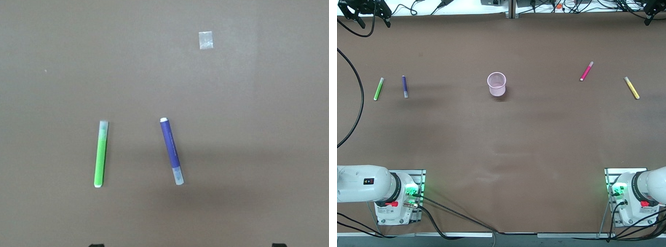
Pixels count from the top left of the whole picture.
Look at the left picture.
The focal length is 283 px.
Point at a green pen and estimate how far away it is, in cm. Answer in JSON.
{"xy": [101, 153], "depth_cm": 54.5}
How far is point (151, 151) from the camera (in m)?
0.55
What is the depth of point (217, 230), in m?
0.57
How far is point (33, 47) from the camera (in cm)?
51.9
